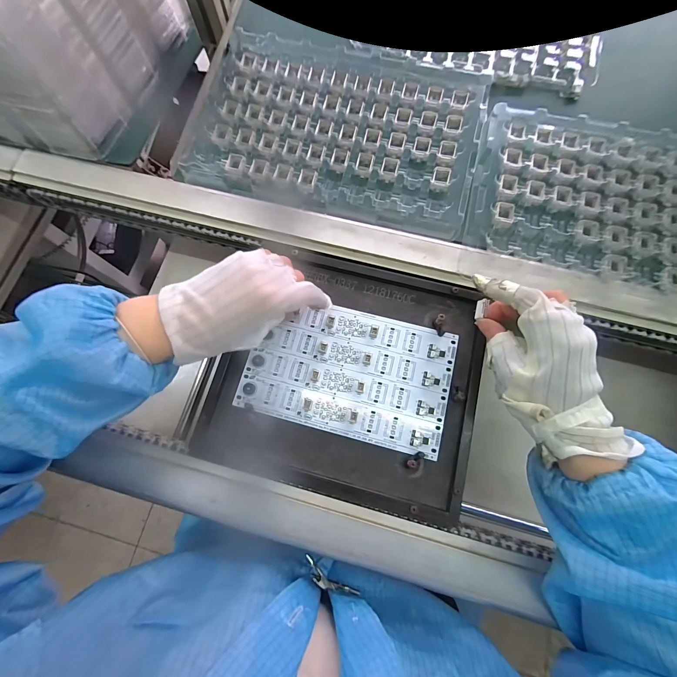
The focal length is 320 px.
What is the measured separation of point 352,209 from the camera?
371 mm

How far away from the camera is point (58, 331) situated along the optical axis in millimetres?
191

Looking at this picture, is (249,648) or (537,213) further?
(537,213)

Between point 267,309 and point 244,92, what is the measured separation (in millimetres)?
326

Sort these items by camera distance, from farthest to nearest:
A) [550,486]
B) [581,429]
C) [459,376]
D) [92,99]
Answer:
1. [92,99]
2. [459,376]
3. [550,486]
4. [581,429]

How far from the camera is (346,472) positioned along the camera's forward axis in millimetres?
304

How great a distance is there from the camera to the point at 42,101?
0.334 meters

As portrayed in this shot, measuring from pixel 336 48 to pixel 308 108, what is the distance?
3.25 inches

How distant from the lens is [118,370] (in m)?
0.215

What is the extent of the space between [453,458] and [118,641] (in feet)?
0.912

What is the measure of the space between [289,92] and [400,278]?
279 mm

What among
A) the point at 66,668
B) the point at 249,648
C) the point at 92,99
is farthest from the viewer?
the point at 92,99

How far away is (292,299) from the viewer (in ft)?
0.867

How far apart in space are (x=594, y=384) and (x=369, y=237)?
249mm

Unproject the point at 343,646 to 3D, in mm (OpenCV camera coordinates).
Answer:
(4, 218, 224)

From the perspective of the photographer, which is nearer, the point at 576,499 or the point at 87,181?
the point at 576,499

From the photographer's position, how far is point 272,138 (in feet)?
1.270

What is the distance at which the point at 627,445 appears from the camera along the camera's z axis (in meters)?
0.238

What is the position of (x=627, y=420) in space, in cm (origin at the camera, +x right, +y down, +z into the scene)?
(42.0, 12.0, 46.0)

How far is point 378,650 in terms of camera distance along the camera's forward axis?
0.719 ft

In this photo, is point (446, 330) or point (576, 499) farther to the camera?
point (446, 330)

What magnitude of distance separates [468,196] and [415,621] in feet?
1.381

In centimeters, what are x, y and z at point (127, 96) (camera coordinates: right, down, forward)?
(-27.1, -31.0, 40.7)
